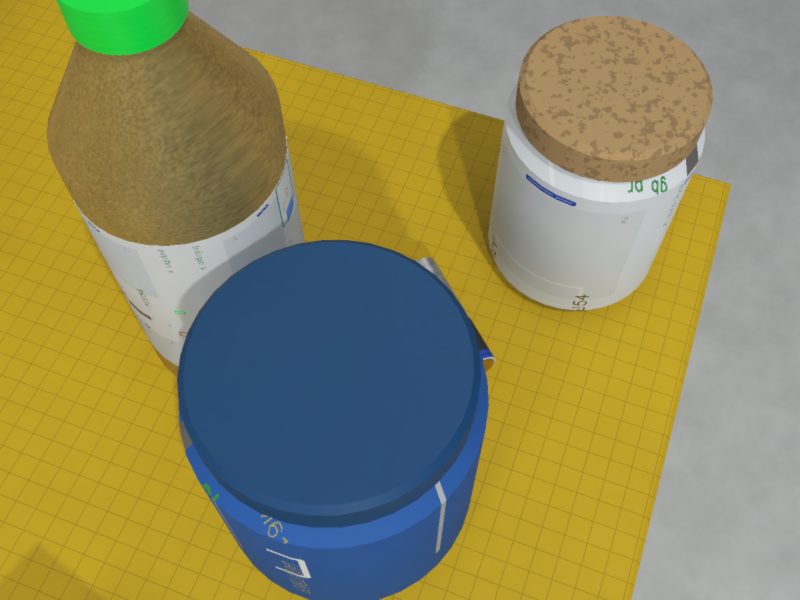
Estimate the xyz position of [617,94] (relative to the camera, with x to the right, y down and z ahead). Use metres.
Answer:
(0.069, -0.065, 0.287)

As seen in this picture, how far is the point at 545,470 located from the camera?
12.89 inches

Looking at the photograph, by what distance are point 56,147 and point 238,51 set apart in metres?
0.056

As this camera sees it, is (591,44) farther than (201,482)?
Yes

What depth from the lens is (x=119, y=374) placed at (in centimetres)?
34.7

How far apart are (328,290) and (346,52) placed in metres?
1.204

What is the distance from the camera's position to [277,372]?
238 mm

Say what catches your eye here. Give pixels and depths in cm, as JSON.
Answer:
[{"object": "bottle", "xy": [170, 156], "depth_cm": 23.3}]

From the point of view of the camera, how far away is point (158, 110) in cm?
22.7

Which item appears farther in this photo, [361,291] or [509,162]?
[509,162]

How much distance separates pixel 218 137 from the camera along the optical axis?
23.7 centimetres

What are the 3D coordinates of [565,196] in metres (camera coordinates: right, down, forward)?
(0.054, -0.034, 0.294)

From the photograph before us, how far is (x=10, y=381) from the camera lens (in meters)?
0.346

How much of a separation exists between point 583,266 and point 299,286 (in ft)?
0.394

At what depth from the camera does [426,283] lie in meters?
0.252

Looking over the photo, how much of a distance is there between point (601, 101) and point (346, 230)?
132 mm

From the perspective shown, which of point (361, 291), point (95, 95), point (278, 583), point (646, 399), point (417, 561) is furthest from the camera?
point (646, 399)

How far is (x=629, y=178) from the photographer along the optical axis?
28.4 centimetres
